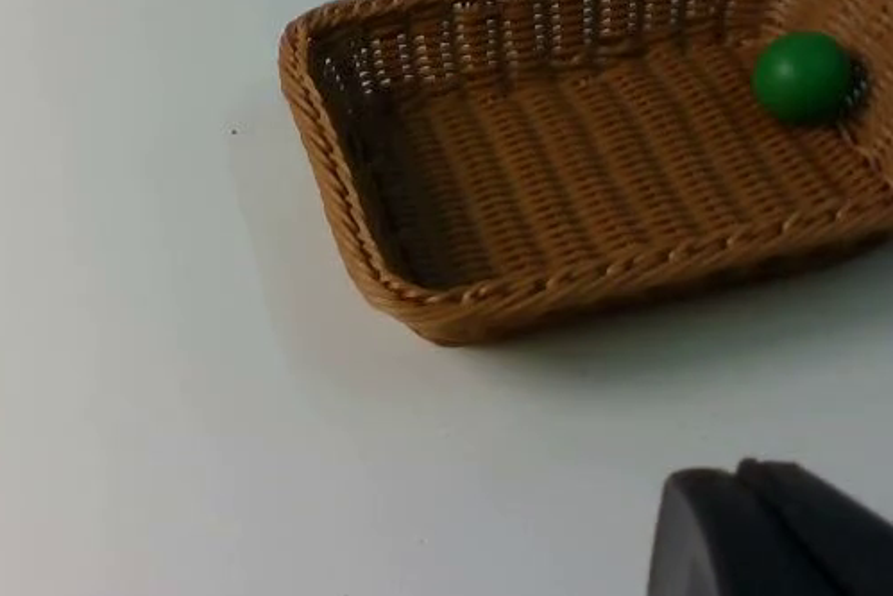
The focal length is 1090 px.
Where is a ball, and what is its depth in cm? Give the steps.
Position in the image: (804, 79)
Edge pixels: (803, 33), (803, 124)
Size in pixels = 124 - 33 = 91 px
Actual size: about 4.4 cm
Distance = focal length * actual size / size in pixels = 1090 * 4.4 / 91 = 52.7 cm
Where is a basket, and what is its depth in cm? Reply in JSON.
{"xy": [374, 246], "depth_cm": 45.5}
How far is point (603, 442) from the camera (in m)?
0.458
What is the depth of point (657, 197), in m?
0.526
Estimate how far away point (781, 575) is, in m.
0.093
